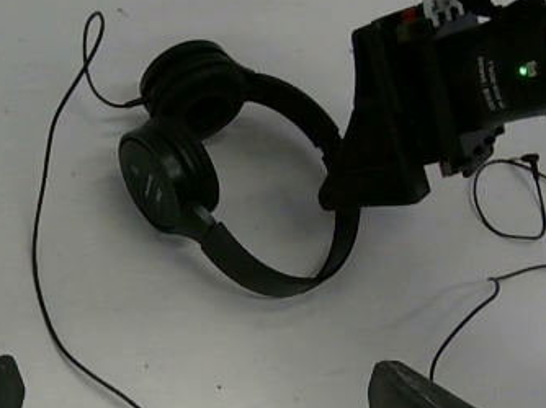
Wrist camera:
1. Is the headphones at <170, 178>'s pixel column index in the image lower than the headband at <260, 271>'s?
Yes
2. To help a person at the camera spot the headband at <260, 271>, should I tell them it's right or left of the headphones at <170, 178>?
Right
